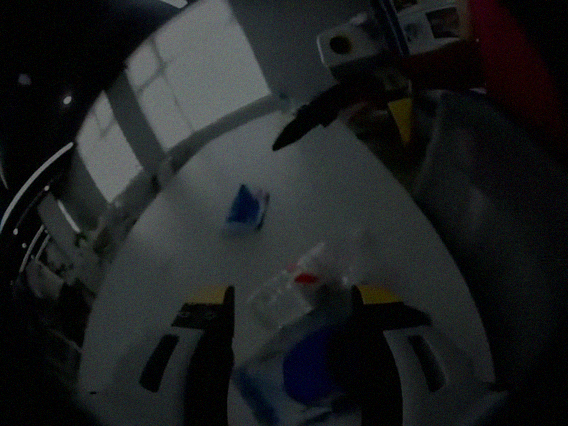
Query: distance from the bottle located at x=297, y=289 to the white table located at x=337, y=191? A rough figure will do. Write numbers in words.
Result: Two hundred thirty-nine millimetres.
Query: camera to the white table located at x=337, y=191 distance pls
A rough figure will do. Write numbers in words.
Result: Three hundred seventy-seven millimetres.
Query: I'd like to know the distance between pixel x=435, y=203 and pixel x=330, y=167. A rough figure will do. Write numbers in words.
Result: Two hundred seventy-three millimetres.
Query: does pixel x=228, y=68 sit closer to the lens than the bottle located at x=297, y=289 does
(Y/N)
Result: N.
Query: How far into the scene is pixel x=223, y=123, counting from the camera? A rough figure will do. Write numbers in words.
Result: Two thousand one hundred thirty-two millimetres.
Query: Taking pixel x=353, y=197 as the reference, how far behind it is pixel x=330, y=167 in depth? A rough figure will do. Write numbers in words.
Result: One hundred fifteen millimetres.
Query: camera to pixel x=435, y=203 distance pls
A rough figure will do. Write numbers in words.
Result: Two hundred forty-three millimetres.
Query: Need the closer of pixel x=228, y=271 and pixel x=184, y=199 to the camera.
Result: Pixel x=228, y=271.
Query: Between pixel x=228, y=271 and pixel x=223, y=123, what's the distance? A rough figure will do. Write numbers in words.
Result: Two thousand two hundred ninety-nine millimetres.
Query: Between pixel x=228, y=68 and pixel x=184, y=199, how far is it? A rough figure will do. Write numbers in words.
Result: One thousand nine hundred thirteen millimetres.
